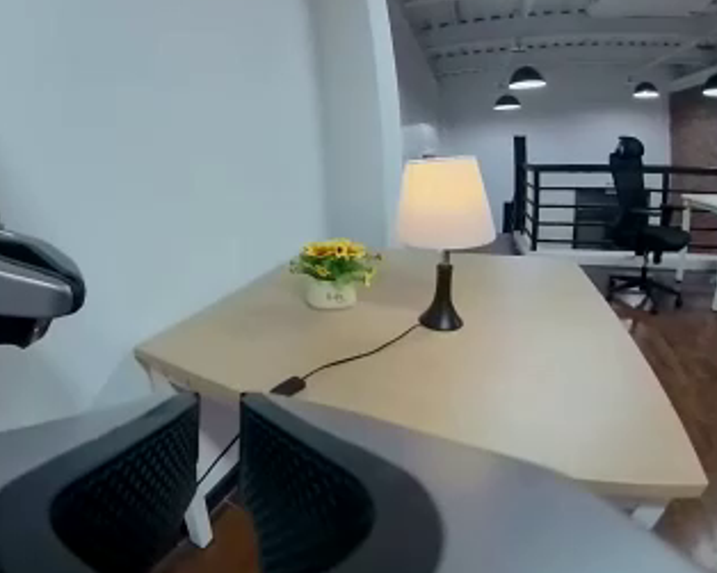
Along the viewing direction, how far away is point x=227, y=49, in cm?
Somewhere near 83.1 cm.
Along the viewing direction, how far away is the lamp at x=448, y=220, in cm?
Somewhere near 67.6 cm.
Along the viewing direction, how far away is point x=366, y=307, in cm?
Somewhere near 91.7 cm.
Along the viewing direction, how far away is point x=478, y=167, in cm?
Somewhere near 69.0 cm.
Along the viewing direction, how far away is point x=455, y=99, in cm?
Somewhere near 581.3 cm.
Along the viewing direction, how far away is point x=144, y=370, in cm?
Somewhere near 69.3 cm.
